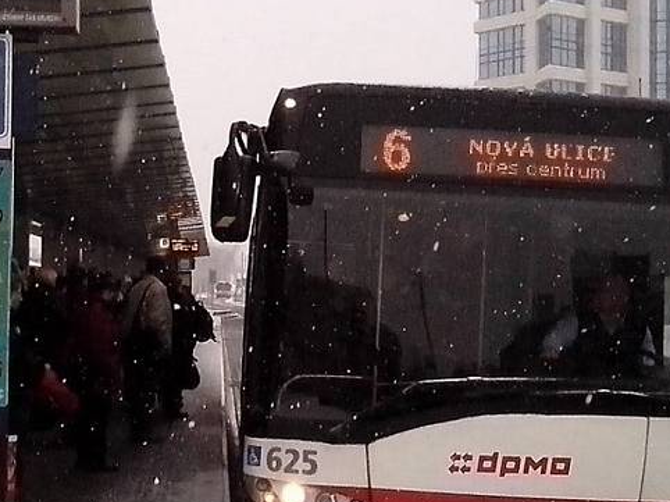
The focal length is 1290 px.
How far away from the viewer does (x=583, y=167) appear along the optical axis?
6.66 meters

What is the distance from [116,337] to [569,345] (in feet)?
17.4

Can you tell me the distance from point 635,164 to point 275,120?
1892 millimetres

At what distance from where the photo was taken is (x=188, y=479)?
10.8 m

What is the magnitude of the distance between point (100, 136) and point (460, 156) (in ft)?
42.4

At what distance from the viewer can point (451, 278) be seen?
21.2ft

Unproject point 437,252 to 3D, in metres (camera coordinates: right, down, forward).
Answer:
(0.51, 0.01, 6.47)

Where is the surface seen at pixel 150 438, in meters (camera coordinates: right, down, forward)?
(-1.92, 1.96, 13.35)

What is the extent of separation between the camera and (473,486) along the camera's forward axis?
627 cm

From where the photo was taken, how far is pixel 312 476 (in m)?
6.33

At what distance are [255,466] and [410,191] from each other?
1.60 metres

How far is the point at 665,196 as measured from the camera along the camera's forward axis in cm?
666

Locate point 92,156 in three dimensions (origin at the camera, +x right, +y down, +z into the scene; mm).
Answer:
(-3946, -1538, 20880)

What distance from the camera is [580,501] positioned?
632cm

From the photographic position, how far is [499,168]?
661 cm

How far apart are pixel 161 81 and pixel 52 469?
537 cm

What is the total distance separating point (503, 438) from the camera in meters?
6.24

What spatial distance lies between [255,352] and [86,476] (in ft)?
15.6
